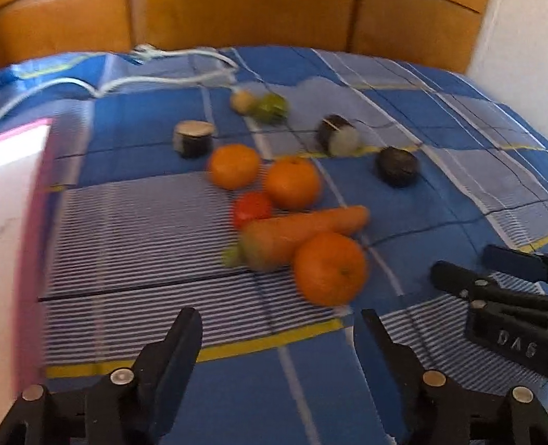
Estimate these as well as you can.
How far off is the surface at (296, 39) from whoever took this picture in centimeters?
Roughly 50.4cm
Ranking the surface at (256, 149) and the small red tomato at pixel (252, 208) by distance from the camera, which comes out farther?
The surface at (256, 149)
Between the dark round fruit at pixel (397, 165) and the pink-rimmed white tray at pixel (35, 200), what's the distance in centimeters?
Roughly 28.0cm
